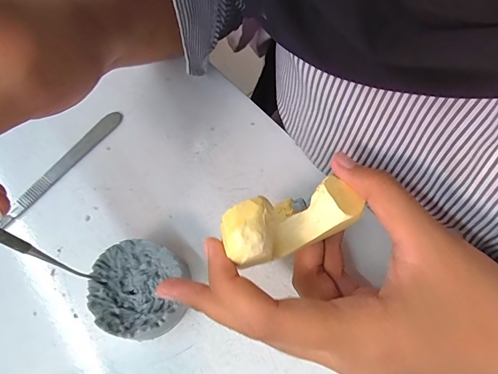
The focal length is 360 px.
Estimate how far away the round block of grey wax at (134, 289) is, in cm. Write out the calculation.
Edge pixels: (90, 274), (189, 274)
Actual span ≈ 5.6 cm
Span in pixels = 189 - 90 = 99 px
Distance from the camera = focal length × actual span / span in pixels = 360 × 5.6 / 99 = 20.4 cm
